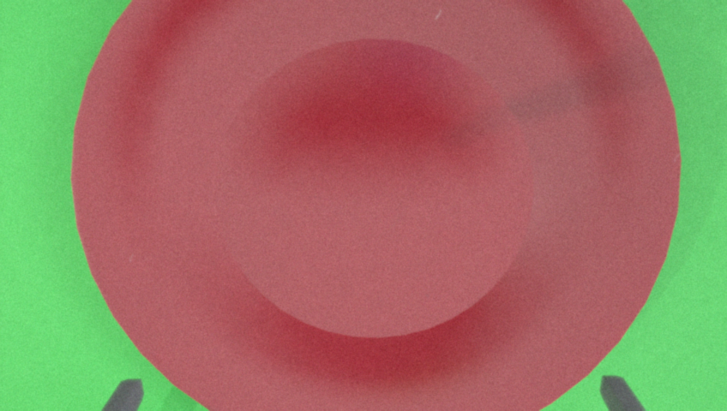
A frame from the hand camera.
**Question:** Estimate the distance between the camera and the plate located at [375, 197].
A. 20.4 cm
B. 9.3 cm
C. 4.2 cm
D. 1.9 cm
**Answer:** A. 20.4 cm

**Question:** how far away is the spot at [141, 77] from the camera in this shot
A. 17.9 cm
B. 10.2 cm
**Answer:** A. 17.9 cm

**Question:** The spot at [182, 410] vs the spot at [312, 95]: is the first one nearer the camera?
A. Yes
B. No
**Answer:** B. No

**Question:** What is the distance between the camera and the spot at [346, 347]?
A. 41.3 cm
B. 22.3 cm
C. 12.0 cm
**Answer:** B. 22.3 cm

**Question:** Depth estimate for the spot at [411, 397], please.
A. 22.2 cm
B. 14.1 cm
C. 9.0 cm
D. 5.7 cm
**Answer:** A. 22.2 cm

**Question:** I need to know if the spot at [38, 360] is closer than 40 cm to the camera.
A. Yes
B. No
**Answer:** A. Yes

